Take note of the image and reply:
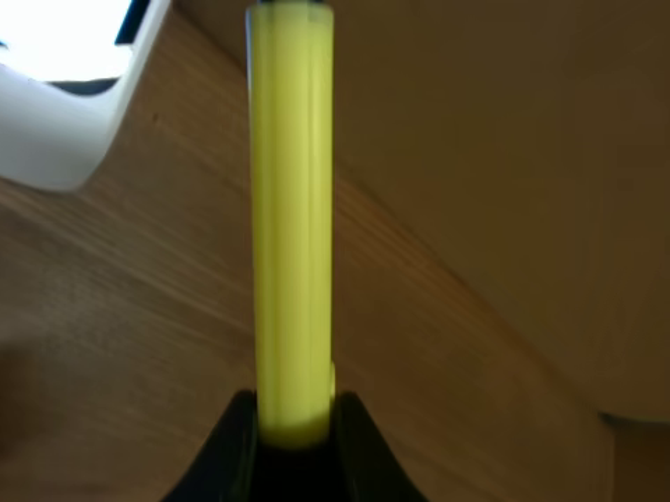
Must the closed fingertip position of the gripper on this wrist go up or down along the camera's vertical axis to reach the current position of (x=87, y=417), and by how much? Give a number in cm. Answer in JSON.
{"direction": "down", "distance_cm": 4.6}

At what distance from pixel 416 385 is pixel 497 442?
135 mm

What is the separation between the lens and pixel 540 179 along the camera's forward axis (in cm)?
30.6

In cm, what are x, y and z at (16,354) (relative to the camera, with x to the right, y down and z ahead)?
(-14.3, 4.7, 19.2)

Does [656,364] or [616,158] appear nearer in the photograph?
[616,158]

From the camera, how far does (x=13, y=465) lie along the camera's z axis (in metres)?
0.186

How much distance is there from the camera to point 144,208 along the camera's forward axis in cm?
24.0

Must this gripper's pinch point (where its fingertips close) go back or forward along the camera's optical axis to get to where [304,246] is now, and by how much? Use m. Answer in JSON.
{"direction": "back", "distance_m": 0.026}

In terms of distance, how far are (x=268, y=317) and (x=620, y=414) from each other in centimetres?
69.5

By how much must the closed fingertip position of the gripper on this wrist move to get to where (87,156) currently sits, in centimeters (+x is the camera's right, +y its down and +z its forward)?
(-9.2, -7.2, 7.9)

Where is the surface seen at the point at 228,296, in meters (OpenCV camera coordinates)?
(-0.064, 0.027, 0.268)

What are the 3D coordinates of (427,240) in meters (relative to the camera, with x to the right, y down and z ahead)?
(0.081, -0.009, 0.406)

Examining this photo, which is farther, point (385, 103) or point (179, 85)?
point (385, 103)

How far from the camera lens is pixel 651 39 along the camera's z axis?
0.701 ft

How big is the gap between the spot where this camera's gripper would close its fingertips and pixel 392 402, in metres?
0.277

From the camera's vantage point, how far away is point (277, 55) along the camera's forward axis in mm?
62

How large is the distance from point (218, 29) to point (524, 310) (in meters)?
0.369

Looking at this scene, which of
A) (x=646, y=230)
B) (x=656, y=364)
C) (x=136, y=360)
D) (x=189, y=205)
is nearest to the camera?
(x=136, y=360)

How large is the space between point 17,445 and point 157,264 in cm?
10.3

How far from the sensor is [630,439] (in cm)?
62.9

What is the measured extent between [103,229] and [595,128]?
0.272 metres

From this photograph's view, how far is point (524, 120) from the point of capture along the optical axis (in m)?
0.272

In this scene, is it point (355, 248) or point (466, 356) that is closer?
point (355, 248)

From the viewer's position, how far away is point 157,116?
25.1cm

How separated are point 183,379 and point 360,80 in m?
0.207

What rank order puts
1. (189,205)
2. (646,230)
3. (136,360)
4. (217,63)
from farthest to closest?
1. (646,230)
2. (217,63)
3. (189,205)
4. (136,360)

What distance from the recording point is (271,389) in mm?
72
